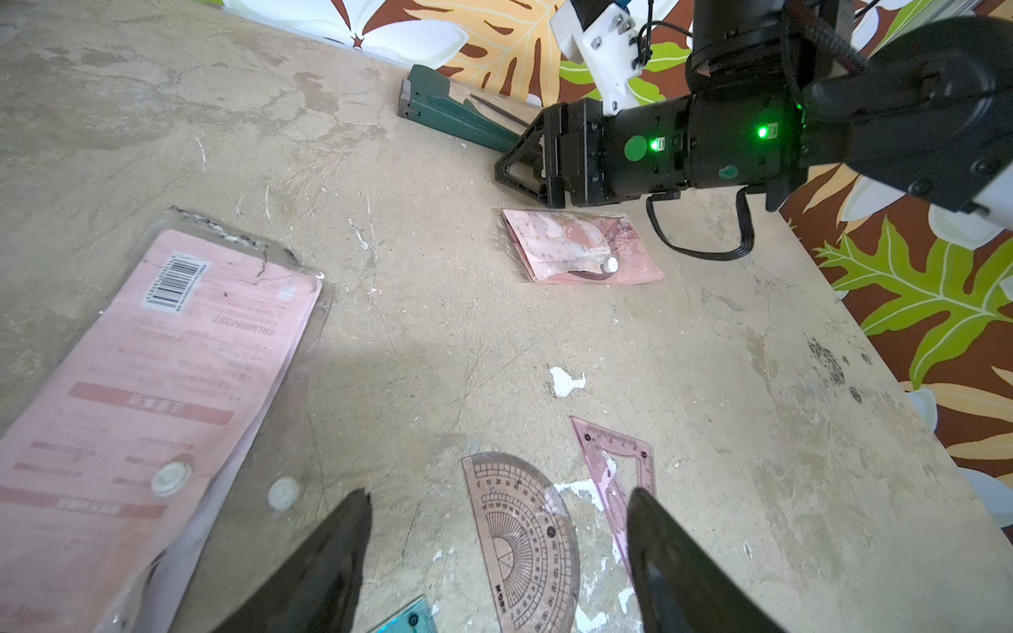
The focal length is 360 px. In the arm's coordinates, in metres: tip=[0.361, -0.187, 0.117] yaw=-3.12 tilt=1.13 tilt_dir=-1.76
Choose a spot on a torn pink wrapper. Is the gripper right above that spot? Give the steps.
Torn pink wrapper: pixel (567, 245)
Going straight down, the gripper lands at: (418, 543)
Gap right in the image ≈ 0.104 m
Gap up in the image ≈ 0.218 m
Image right, in the arm's axes = (cos(yaw), sin(yaw)) = (cos(-3.12), sin(-3.12)) = (-1.000, -0.022)
Image up, in the arm's axes = (-sin(yaw), cos(yaw)) = (0.022, -1.000)
Move = gap right · image right + gap up · image up = 0.104 · (-1.000, -0.022) + 0.218 · (0.022, -1.000) = (-0.099, -0.220) m
New position = tip + move = (0.361, -0.187) + (-0.099, -0.220) = (0.262, -0.407) m
Distance to move = √((-0.099)² + (-0.220)²) = 0.241 m
Lined up (within 0.02 m)? 0.241 ≥ 0.02, so no
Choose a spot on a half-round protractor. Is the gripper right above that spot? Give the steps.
Half-round protractor: pixel (522, 517)
Going straight down, the gripper lands at: (418, 543)
Gap right in the image ≈ 0.057 m
Gap up in the image ≈ 0.013 m
Image right, in the arm's axes = (cos(yaw), sin(yaw)) = (cos(-3.12), sin(-3.12)) = (-1.000, -0.022)
Image up, in the arm's axes = (-sin(yaw), cos(yaw)) = (0.022, -1.000)
Move = gap right · image right + gap up · image up = 0.057 · (-1.000, -0.022) + 0.013 · (0.022, -1.000) = (-0.057, -0.014) m
New position = tip + move = (0.361, -0.187) + (-0.057, -0.014) = (0.304, -0.201) m
Distance to move = √((-0.057)² + (-0.014)²) = 0.059 m
Lined up (within 0.02 m)? 0.059 ≥ 0.02, so no
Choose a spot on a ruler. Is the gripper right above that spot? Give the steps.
Ruler: pixel (607, 444)
Going straight down, the gripper lands at: (418, 543)
Gap right in the image ≈ 0.122 m
Gap up in the image ≈ 0.056 m
Image right, in the arm's axes = (cos(yaw), sin(yaw)) = (cos(-3.12), sin(-3.12)) = (-1.000, -0.022)
Image up, in the arm's axes = (-sin(yaw), cos(yaw)) = (0.022, -1.000)
Move = gap right · image right + gap up · image up = 0.122 · (-1.000, -0.022) + 0.056 · (0.022, -1.000) = (-0.121, -0.059) m
New position = tip + move = (0.361, -0.187) + (-0.121, -0.059) = (0.240, -0.246) m
Distance to move = √((-0.121)² + (-0.059)²) = 0.135 m
Lined up (within 0.02 m)? 0.135 ≥ 0.02, so no
